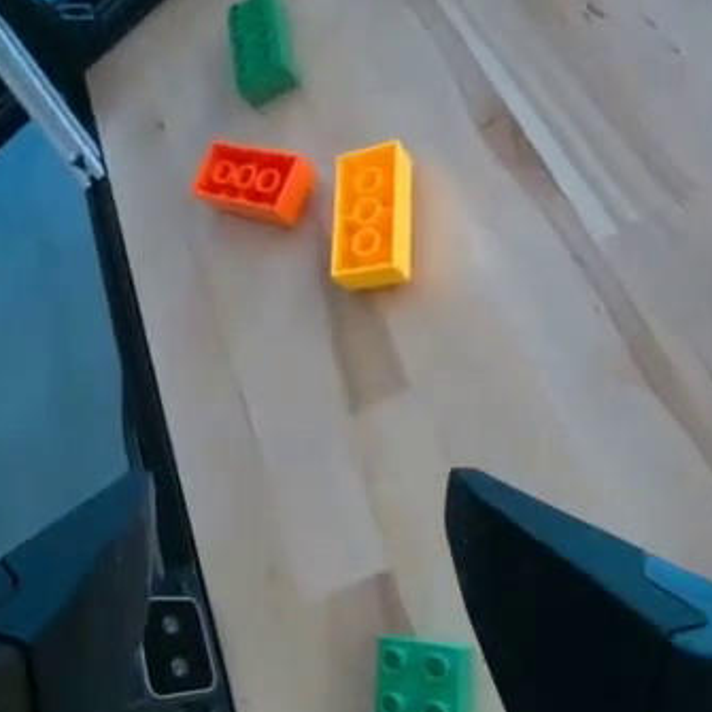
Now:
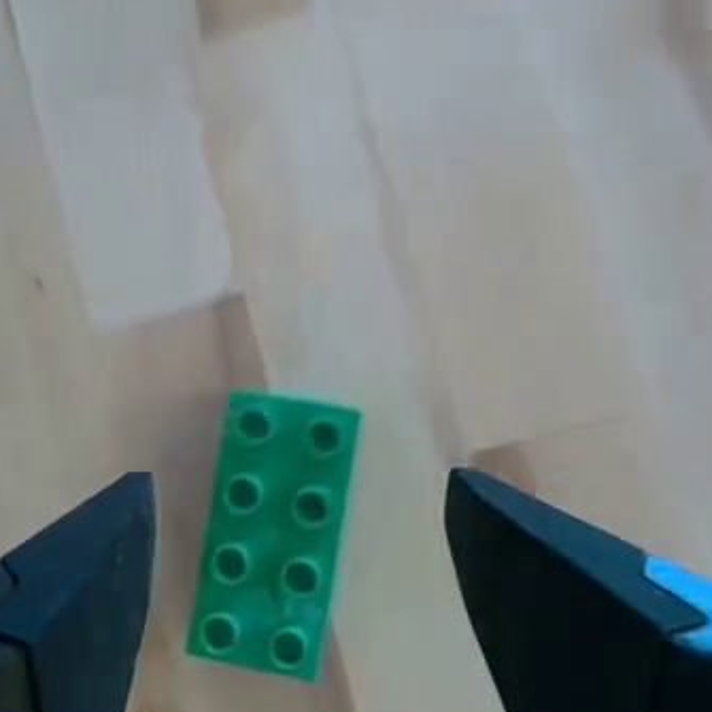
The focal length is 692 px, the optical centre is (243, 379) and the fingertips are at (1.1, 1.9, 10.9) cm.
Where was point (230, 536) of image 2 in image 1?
out of view
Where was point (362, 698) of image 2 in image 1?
out of view
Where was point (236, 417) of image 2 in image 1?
[382, 654]
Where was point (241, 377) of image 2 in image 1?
[396, 625]
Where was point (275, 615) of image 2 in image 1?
out of view
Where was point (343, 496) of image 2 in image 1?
[454, 711]
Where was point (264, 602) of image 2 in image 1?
out of view
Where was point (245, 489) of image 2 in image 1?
[391, 702]
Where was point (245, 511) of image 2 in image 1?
out of view
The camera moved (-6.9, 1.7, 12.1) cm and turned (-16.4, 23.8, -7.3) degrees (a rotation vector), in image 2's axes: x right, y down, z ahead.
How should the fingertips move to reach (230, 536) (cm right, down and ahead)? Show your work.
Same point in image 1: out of view, so can't triangulate
Depth ~ 16.0 cm
Right of the camera = (x - centre x) * depth / focal length = (230 - 243) * 16.0 / 692 = -0.3 cm
Down from the camera = (y - centre y) * depth / focal length = (536 - 379) * 16.0 / 692 = 3.6 cm
Offset = (right, down, depth) - fingertips = (-0.3, 3.6, 16.0) - (1.1, 1.9, 10.9) = (-1.4, 1.7, 5.1) cm
If I closed now, would that point be between the fingertips? no
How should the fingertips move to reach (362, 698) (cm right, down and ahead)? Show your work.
Same point in image 1: out of view, so can't triangulate
Depth ~ 17.3 cm
Right of the camera = (x - centre x) * depth / focal length = (362 - 243) * 17.3 / 692 = 3.0 cm
Down from the camera = (y - centre y) * depth / focal length = (698 - 379) * 17.3 / 692 = 8.0 cm
Offset = (right, down, depth) - fingertips = (3.0, 8.0, 17.3) - (1.1, 1.9, 10.9) = (1.9, 6.1, 6.4) cm
If I closed now, would that point be between the fingertips? no
